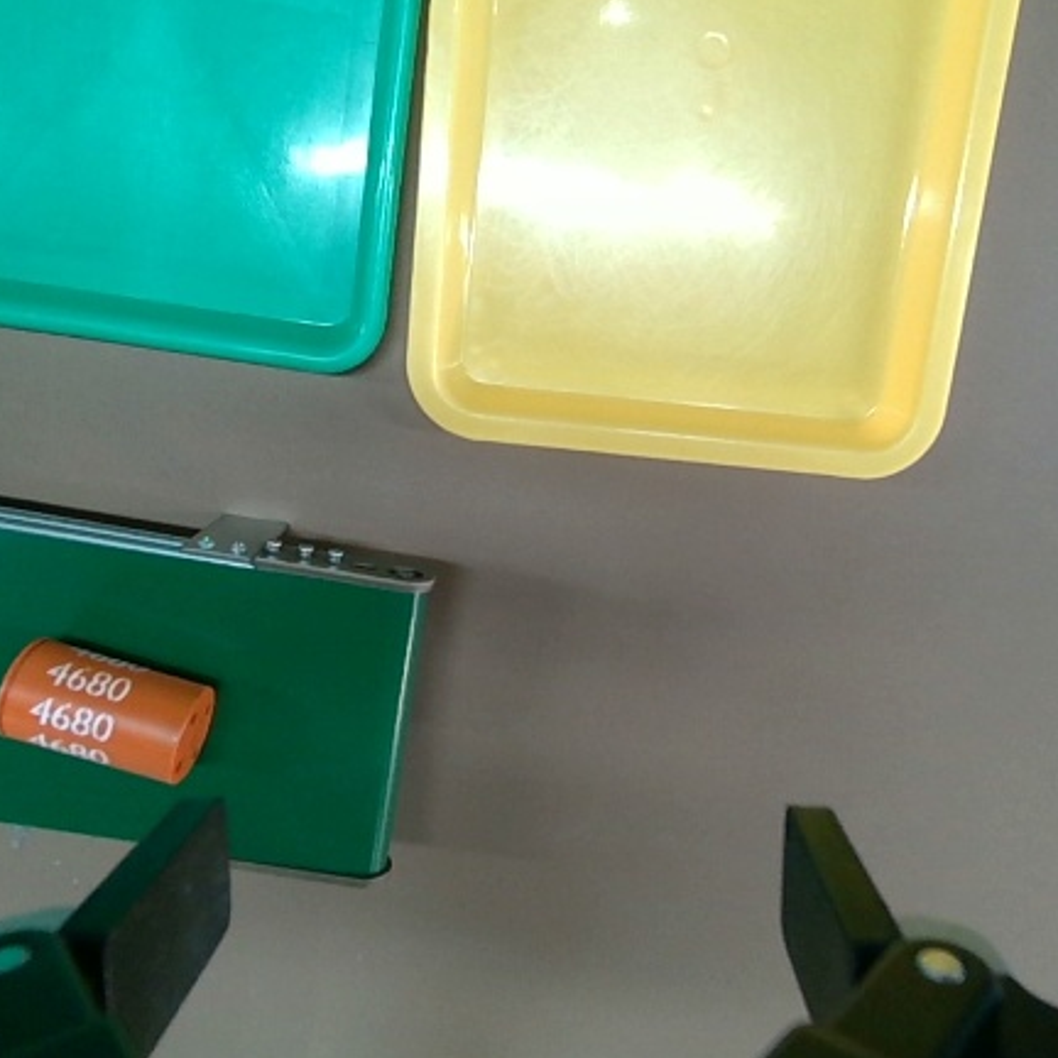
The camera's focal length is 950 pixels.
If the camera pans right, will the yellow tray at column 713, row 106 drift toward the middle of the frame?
Yes
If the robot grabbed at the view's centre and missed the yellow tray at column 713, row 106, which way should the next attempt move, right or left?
Right
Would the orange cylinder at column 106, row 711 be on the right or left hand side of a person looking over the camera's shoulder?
Left
